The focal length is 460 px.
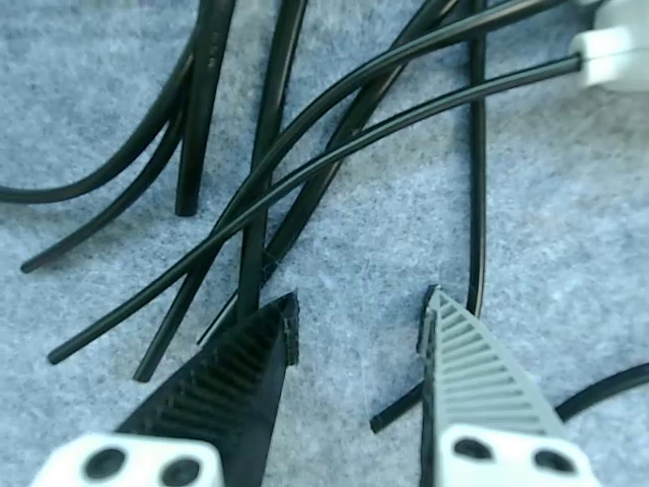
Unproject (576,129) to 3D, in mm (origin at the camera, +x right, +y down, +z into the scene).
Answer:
(73, -34, 135)

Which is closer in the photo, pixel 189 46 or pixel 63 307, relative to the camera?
pixel 189 46

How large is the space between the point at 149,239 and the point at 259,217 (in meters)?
0.041

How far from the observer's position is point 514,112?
134mm

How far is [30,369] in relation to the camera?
0.548ft

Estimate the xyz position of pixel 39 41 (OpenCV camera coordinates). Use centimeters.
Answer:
(-8.1, -5.7, 12.9)

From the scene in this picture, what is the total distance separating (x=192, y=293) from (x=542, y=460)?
0.337 feet

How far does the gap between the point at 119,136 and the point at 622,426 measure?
193 mm

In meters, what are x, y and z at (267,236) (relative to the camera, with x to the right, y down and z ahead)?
(-0.019, -0.003, 0.146)

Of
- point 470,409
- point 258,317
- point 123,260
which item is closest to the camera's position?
point 470,409

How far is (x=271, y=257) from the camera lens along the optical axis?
0.476ft

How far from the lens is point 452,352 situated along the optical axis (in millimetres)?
105

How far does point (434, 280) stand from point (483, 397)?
0.062 meters

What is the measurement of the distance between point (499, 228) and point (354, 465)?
103 millimetres

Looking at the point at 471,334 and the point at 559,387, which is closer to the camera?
the point at 471,334

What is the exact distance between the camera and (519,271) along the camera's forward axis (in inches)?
5.87

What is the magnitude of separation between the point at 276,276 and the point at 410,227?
47 mm

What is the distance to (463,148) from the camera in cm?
13.7

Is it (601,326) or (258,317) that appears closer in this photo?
(258,317)

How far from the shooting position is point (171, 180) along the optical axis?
5.60 inches

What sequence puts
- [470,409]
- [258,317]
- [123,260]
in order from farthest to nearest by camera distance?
1. [123,260]
2. [258,317]
3. [470,409]

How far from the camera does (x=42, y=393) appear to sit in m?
0.170

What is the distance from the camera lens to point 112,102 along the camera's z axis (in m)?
0.134
